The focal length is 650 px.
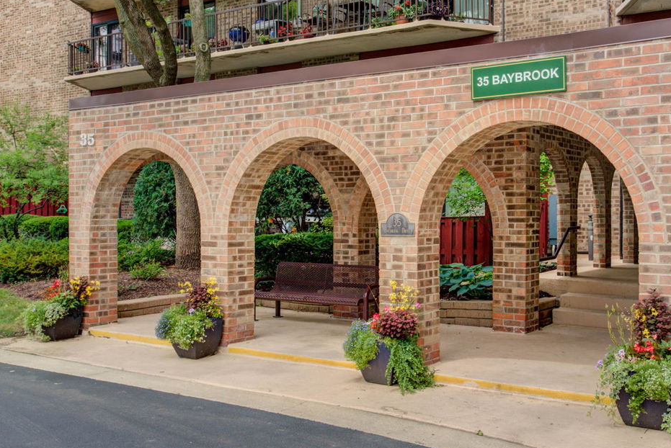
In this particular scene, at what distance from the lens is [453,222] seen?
48.0ft

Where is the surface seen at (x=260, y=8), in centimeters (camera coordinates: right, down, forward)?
(-214, -625, 1914)

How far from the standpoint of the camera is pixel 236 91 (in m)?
9.53

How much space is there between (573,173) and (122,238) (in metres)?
13.6

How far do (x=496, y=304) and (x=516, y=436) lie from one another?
4.57m

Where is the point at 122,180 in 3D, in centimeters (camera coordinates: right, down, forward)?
(-362, -75, 1148)

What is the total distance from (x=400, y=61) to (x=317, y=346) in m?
4.26

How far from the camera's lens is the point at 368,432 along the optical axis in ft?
19.9

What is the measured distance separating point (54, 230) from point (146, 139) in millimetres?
12705

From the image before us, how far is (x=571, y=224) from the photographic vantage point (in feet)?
39.9

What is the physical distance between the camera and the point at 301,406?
23.0 ft

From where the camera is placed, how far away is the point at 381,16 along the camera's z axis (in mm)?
15759

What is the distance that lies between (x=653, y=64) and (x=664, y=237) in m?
1.66

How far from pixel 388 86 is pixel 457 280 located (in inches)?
192

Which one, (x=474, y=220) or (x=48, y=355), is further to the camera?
(x=474, y=220)

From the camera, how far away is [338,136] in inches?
332

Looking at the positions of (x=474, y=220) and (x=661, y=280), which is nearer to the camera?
(x=661, y=280)

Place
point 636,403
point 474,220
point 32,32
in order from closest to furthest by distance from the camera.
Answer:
point 636,403
point 474,220
point 32,32

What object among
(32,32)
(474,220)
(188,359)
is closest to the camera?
(188,359)

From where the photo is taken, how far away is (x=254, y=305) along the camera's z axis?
1030 cm

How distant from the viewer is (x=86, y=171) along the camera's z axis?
1136cm

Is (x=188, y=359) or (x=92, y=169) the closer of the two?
(x=188, y=359)

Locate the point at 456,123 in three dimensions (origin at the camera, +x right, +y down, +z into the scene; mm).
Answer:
(1392, -1150, 7382)
